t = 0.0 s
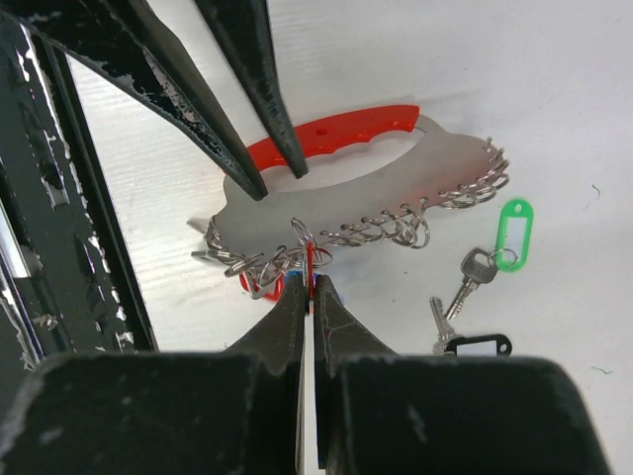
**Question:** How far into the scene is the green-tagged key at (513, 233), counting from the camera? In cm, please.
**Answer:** Approximately 25.3 centimeters.

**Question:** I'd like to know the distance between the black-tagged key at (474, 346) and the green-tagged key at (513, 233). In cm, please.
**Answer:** Approximately 8.2 centimeters.

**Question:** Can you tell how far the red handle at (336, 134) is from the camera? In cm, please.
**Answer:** Approximately 22.8 centimeters.

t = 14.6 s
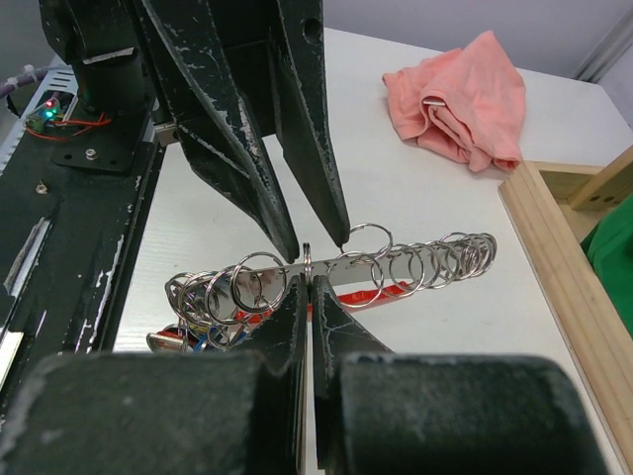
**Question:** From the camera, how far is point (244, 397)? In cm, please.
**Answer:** Approximately 3.3 centimeters.

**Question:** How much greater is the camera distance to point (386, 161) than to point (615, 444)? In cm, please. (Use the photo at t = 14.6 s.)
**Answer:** Approximately 13.6 centimeters.

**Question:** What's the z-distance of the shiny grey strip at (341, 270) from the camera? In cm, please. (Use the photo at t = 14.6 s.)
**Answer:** Approximately 15.5 centimeters.

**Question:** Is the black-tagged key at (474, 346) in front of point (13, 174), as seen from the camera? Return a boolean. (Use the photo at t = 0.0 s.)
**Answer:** False

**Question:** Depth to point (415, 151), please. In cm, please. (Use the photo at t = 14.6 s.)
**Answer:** Approximately 48.4 centimeters.

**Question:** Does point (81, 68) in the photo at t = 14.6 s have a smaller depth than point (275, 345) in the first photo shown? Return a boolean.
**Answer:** False

